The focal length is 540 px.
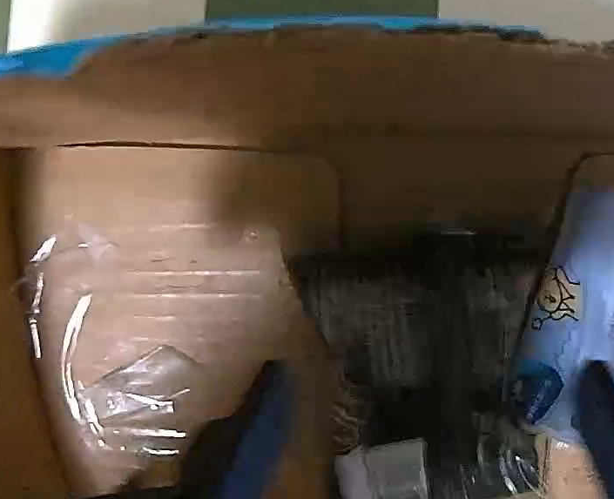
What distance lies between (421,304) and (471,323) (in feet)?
0.057

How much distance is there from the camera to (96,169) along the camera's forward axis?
0.569ft

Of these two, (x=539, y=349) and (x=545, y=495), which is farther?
(x=545, y=495)

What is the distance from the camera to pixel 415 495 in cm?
18.6

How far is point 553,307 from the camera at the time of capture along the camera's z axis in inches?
6.42

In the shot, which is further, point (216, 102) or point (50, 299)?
point (50, 299)

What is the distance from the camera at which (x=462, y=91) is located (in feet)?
0.320

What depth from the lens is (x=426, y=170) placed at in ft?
0.567

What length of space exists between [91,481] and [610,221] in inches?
8.75

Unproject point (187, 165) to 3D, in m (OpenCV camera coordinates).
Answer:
(-0.040, -0.027, 0.173)

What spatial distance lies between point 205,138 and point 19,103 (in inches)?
3.10

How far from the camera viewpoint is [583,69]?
73 millimetres

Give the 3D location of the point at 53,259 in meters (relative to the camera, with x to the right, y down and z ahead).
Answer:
(-0.094, 0.004, 0.180)

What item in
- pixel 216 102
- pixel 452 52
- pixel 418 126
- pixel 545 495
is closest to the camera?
pixel 452 52

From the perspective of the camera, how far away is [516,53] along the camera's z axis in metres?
0.068

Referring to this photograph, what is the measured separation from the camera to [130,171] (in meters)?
0.173

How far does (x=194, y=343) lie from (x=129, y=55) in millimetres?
133

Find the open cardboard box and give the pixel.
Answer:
(287, 123)
